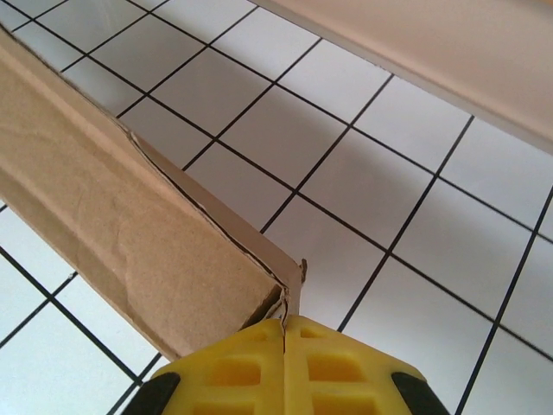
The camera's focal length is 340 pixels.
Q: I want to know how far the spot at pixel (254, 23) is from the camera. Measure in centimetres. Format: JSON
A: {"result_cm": 42.7}
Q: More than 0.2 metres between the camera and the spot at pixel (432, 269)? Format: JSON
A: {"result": true}
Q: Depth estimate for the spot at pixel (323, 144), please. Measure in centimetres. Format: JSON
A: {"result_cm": 34.7}
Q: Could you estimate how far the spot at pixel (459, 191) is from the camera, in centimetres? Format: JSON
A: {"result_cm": 32.7}
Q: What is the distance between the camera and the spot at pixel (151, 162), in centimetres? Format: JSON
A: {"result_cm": 12.5}
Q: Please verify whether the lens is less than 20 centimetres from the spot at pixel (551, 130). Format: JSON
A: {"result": false}
